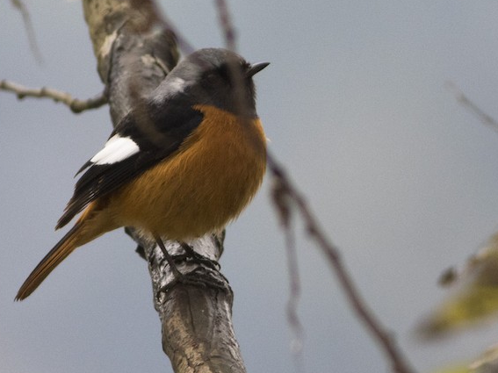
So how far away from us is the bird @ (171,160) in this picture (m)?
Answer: 0.569 metres.
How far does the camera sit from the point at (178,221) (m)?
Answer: 0.553 metres.
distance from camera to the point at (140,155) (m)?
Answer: 0.567 metres.
